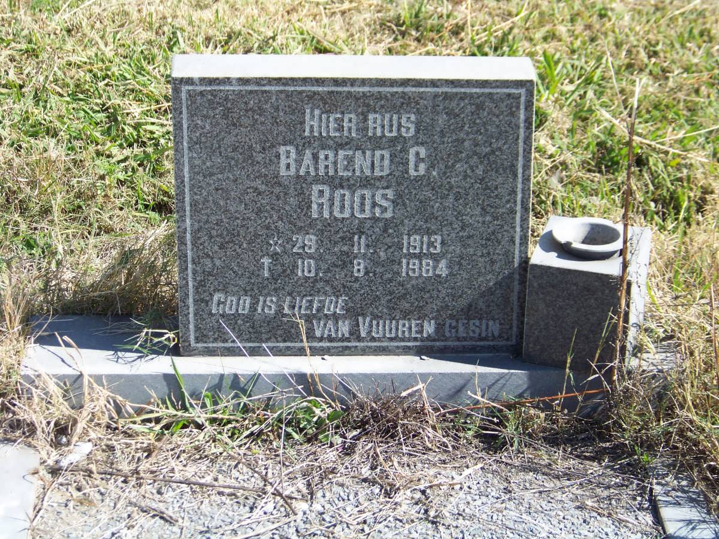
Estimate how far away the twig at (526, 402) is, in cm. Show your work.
Edge pixels: (440, 410), (601, 395)
Real span ~ 23.1 cm
Span in pixels = sqrt((601 - 440)**2 + (410 - 395)**2) = 162 px
Focal length ~ 2200 px
Distance from the camera = focal length * real span / span in pixels = 2200 * 23.1 / 162 = 313.7 cm
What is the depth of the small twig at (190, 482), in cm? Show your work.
Edge pixels: (47, 468), (302, 498)
Real span ~ 35.3 cm
Span in pixels = sqrt((302 - 47)**2 + (498 - 468)**2) = 257 px
Distance from the camera = focal length * real span / span in pixels = 2200 * 35.3 / 257 = 302.2 cm
